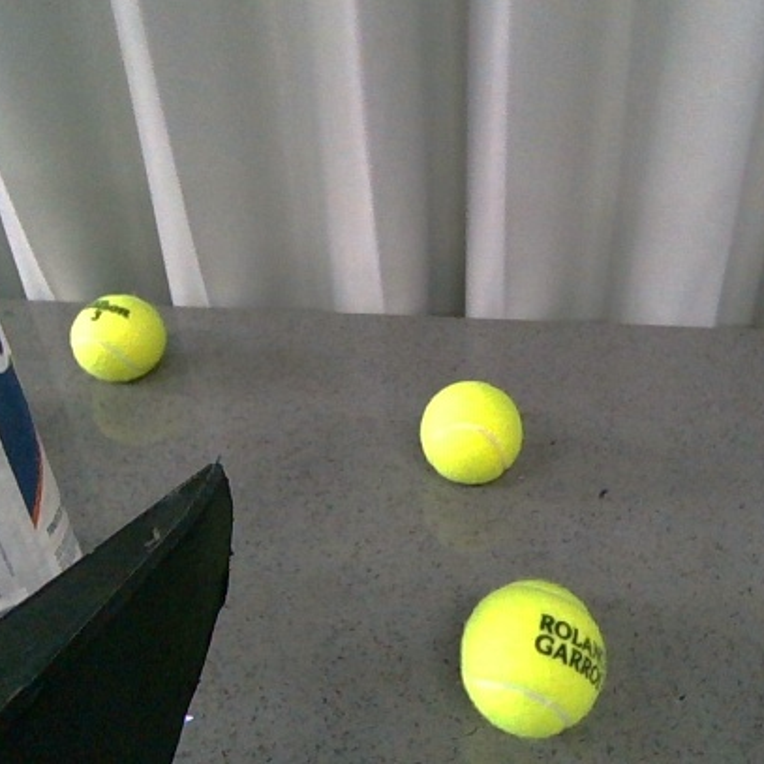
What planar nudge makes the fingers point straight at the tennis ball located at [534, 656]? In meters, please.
0.020 m right, 0.222 m down
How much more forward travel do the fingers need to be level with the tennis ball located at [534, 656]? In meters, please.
Around 0.135 m
